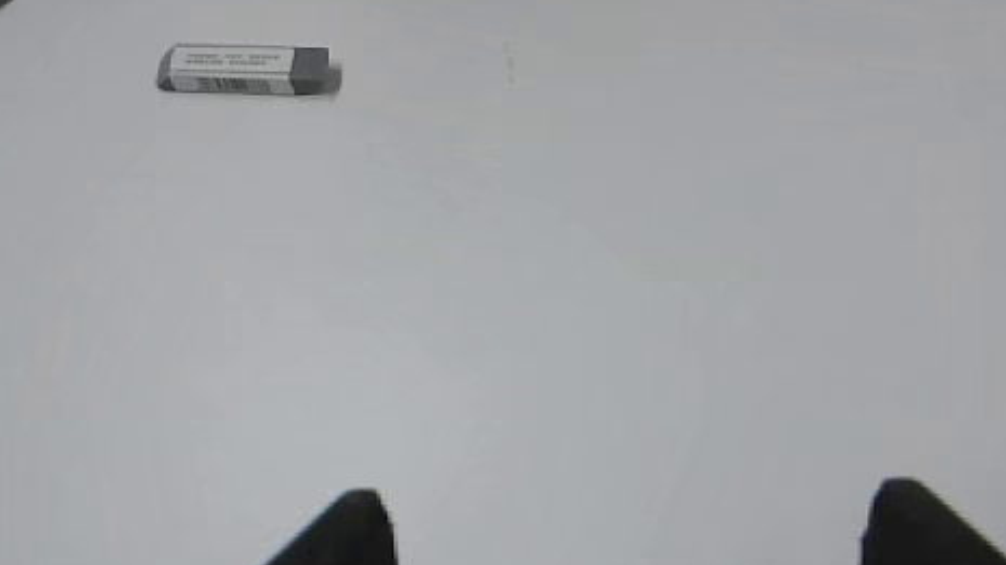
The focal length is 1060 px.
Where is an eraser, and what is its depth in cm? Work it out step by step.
Position in the image: (191, 70)
Edges: (161, 67), (329, 72)
Span in pixels = √((329 - 161)² + (72 - 67)²) = 168 px
True span ≈ 6.2 cm
Distance = focal length · true span / span in pixels = 1060 · 6.2 / 168 = 39.1 cm
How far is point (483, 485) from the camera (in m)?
0.330
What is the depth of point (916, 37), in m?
0.408
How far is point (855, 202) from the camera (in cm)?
37.5
